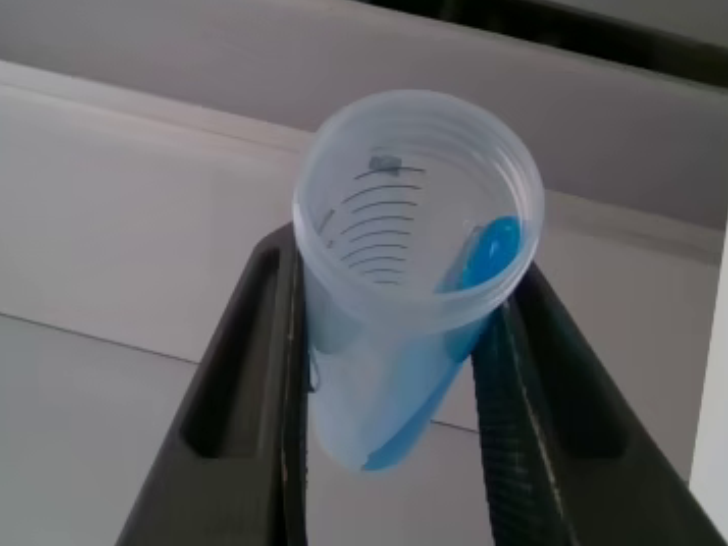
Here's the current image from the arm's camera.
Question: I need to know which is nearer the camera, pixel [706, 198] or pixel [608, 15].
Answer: pixel [706, 198]

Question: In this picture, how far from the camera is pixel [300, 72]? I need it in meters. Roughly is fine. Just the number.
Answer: 0.98

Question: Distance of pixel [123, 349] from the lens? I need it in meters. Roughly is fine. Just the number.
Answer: 1.05

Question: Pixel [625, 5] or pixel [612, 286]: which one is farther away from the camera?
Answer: pixel [625, 5]

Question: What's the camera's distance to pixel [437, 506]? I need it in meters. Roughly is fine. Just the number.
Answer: 1.00

